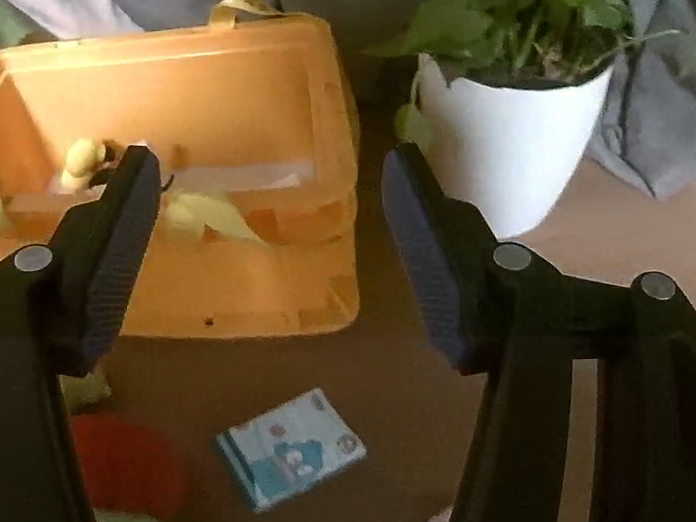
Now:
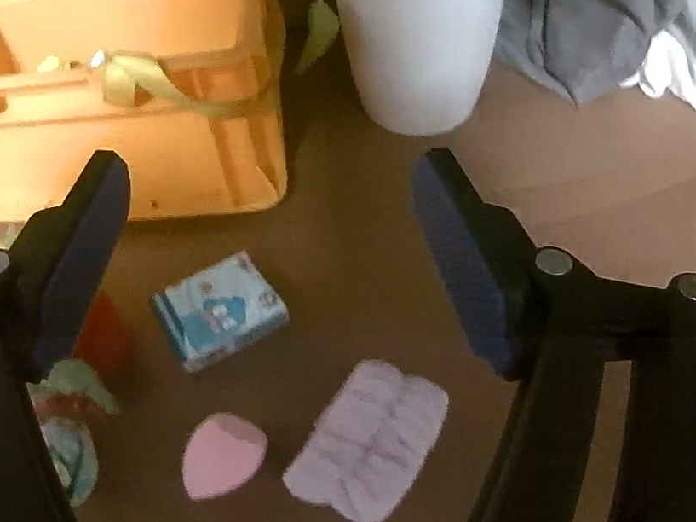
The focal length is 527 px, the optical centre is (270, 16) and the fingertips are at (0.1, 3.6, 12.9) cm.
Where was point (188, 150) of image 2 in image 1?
[250, 266]
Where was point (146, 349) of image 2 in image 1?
[211, 497]
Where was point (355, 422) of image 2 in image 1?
out of view
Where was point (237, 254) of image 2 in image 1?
[311, 391]
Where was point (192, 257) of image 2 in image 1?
[259, 392]
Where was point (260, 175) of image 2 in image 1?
[330, 295]
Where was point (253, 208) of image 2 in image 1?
[322, 331]
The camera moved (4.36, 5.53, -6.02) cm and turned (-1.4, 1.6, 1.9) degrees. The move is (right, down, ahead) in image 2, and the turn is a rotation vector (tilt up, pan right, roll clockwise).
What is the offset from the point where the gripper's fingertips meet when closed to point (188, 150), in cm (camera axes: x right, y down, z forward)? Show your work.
Same point in image 1: (250, 266)
Lens distortion: too large to triangulate
Depth: about 35.1 cm
Right of the camera: about -5.6 cm
Down from the camera: about 9.2 cm
Offset = (right, down, depth) - fingertips = (-5.6, 9.2, 35.1) - (0.1, 3.6, 12.9) = (-5.7, 5.6, 22.2) cm
Is that point where the fingertips would close? no
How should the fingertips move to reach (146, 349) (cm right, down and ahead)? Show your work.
Same point in image 1: (211, 497)
Lens distortion: too large to triangulate
Depth: about 27.7 cm
Right of the camera: about -7.8 cm
Down from the camera: about 20.9 cm
Offset = (right, down, depth) - fingertips = (-7.8, 20.9, 27.7) - (0.1, 3.6, 12.9) = (-7.9, 17.3, 14.8) cm
Is that point where the fingertips would close? no
